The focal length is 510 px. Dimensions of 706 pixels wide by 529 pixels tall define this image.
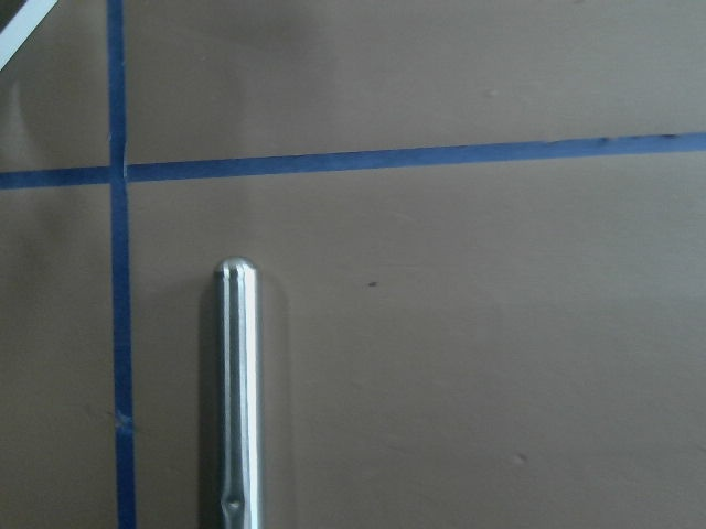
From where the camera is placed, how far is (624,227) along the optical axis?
0.27 m

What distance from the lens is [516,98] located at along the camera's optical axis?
0.28 m

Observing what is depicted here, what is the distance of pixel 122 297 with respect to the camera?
276 millimetres

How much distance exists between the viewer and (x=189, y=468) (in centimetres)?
26.8

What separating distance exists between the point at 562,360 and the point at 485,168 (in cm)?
10.8

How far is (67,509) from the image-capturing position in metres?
0.27

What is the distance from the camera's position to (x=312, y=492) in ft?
0.87

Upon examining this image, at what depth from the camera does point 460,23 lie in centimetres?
27.9

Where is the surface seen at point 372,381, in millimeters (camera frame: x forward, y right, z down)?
(267, 10, 60)

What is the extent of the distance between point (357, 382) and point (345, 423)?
0.02 m

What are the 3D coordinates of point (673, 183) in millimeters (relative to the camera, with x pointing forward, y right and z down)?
(268, 168, -44)

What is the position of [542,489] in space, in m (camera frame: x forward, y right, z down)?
(0.260, 0.096, 0.113)

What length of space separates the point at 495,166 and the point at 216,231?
153 millimetres

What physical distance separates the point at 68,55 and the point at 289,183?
0.15 m

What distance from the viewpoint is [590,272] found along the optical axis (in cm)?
26.7

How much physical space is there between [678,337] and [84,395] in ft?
1.02

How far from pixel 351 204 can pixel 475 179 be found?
6.8 centimetres

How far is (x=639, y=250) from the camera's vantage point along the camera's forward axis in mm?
267
